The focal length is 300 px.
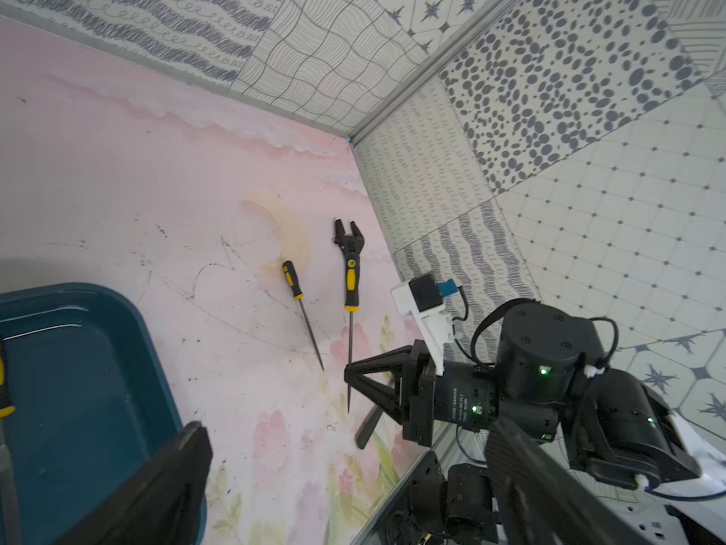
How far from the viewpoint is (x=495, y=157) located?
0.695 metres

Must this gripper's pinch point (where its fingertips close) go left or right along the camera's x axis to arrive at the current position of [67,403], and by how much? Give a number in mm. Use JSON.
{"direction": "left", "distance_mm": 261}

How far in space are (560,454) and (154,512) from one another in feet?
2.259

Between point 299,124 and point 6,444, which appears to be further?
point 299,124

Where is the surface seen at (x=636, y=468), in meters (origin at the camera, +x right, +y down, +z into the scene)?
(0.210, 0.141, 0.250)

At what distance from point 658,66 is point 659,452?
1.963 feet

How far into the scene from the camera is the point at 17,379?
245mm

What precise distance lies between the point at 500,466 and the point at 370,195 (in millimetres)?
860

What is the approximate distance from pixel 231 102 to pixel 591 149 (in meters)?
0.684

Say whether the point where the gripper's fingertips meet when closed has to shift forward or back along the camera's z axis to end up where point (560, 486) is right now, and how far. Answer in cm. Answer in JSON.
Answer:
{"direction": "back", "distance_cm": 2.5}

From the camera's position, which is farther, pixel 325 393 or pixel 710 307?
pixel 710 307

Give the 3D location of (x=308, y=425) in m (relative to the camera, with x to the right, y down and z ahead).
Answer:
(-0.080, 0.206, 0.443)

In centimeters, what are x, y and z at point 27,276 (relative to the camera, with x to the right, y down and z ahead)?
(-31.6, 0.3, 27.2)

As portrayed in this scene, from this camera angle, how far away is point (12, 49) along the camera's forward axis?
0.322 meters

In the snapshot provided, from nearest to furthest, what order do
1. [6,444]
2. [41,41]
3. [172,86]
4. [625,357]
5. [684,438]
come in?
1. [6,444]
2. [684,438]
3. [41,41]
4. [172,86]
5. [625,357]

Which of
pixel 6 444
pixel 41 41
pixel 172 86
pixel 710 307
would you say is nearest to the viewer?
pixel 6 444

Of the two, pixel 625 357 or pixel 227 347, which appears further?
pixel 625 357

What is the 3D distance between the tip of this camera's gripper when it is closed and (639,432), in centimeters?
28.6

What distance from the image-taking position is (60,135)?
0.329 metres

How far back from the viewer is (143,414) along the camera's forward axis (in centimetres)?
29.6

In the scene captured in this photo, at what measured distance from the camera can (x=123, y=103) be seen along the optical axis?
39.7cm

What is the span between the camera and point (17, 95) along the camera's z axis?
0.311 m

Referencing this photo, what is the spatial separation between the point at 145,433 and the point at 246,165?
1.313 feet

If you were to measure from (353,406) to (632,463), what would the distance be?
35.8 cm

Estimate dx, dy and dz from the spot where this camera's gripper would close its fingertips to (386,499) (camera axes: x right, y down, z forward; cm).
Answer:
(4.1, 29.4, 40.8)

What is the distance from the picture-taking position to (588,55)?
584 millimetres

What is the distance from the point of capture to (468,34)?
69.2cm
